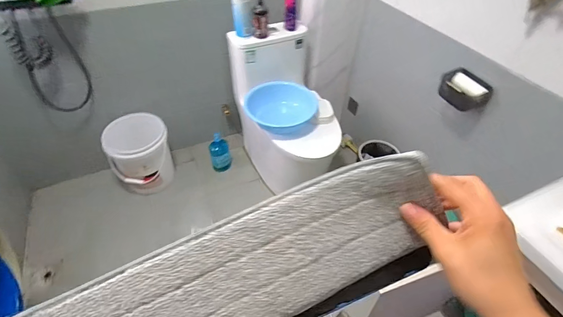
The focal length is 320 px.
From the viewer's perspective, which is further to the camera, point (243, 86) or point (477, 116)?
point (243, 86)

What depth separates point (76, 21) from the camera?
46.69 inches

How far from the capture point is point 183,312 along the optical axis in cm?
28.2

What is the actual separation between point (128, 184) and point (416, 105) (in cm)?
138.5

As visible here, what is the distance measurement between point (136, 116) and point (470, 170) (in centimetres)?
145.2

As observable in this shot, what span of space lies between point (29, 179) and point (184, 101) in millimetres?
747

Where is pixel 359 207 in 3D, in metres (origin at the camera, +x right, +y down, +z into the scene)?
(0.078, 0.049, 0.315)

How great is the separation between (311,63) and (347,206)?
1.427 meters

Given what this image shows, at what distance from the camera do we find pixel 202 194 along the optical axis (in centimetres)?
152.8

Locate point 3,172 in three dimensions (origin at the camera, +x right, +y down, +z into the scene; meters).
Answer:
(-1.173, 0.058, 1.339)

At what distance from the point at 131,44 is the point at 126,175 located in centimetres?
58.4

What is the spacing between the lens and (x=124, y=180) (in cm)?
149.7

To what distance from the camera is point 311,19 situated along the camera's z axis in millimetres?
1503

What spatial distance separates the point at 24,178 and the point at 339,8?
1.583 m

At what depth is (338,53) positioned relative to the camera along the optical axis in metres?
1.619

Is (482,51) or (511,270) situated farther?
(482,51)

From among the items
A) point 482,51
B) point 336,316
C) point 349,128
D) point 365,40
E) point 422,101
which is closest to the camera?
point 482,51

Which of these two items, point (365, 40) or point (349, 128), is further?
point (349, 128)

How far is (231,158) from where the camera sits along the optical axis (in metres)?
1.747

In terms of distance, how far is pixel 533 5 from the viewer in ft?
2.835

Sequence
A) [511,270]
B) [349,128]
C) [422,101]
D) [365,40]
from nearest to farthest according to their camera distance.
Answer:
1. [511,270]
2. [422,101]
3. [365,40]
4. [349,128]

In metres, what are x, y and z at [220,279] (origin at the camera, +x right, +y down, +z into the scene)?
(-0.056, 0.111, 0.293)

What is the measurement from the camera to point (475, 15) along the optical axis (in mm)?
1068
